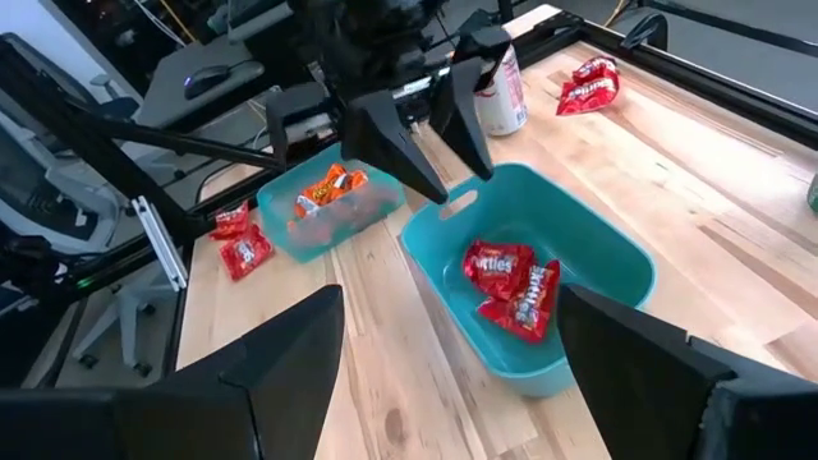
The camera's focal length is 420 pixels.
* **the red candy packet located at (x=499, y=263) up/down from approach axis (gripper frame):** down 12.5 centimetres
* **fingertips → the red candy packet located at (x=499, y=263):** 32.1 centimetres
